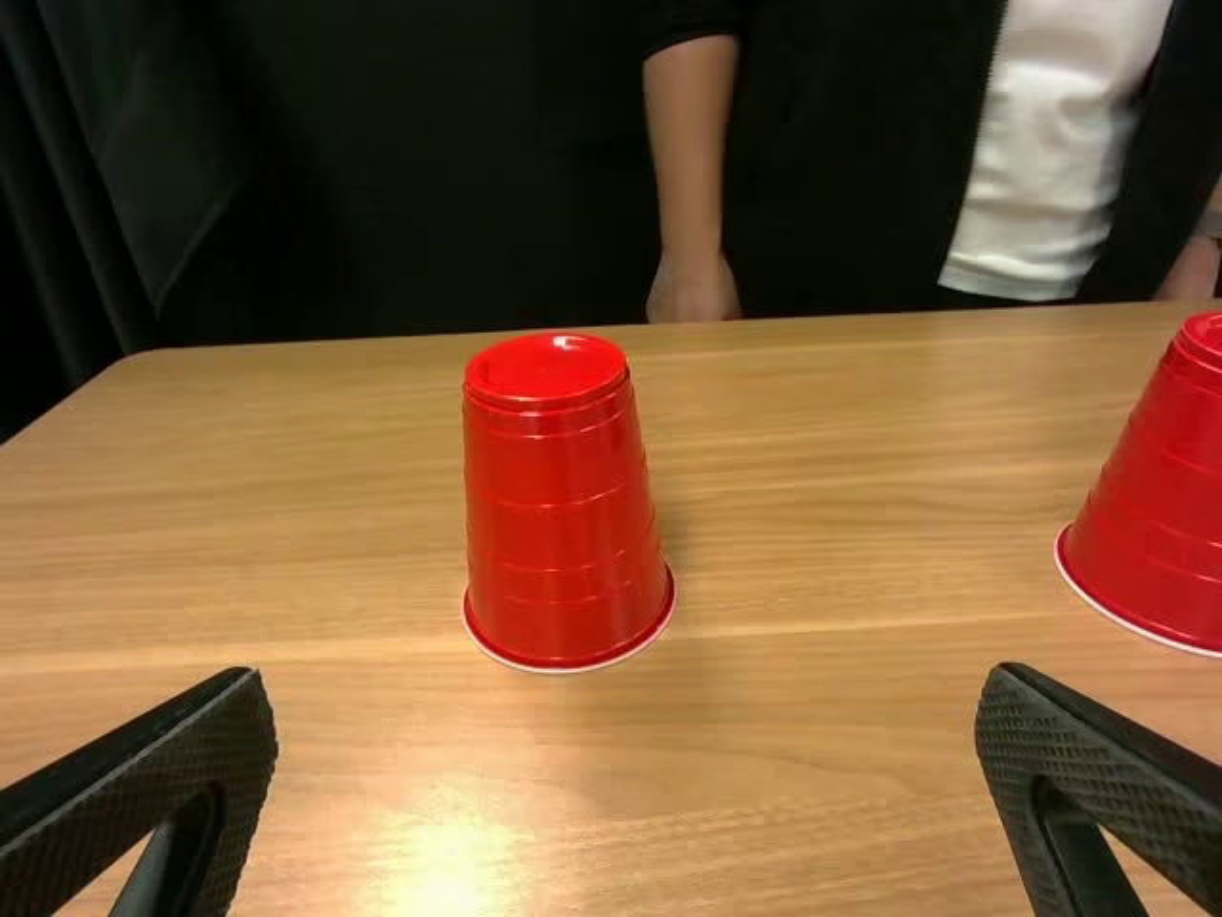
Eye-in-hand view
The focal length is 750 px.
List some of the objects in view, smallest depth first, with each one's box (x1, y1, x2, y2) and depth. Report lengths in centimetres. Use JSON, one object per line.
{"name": "red plastic cup", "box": [464, 332, 676, 672], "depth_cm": 27.8}
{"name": "red plastic cup", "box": [1056, 313, 1222, 655], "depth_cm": 29.2}
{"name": "black curtain", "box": [0, 0, 659, 390], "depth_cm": 63.9}

